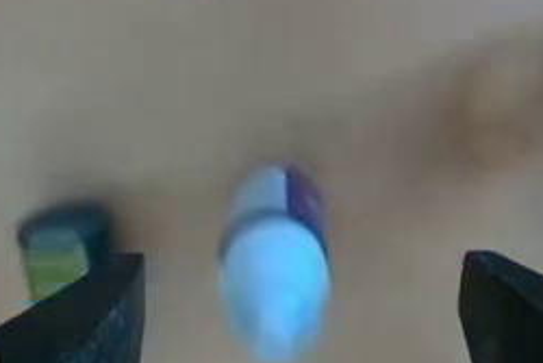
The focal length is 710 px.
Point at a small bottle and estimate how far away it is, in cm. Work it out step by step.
Position in the image: (272, 238)
Endpoints: (222, 265), (326, 265)
Span in the image = 326 - 222 = 104 px
Real span ≈ 1.7 cm
Depth = focal length × real span / span in the image = 710 × 1.7 / 104 = 11.6 cm
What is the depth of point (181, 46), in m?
0.134
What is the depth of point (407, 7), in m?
0.129
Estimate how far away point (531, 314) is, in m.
0.082
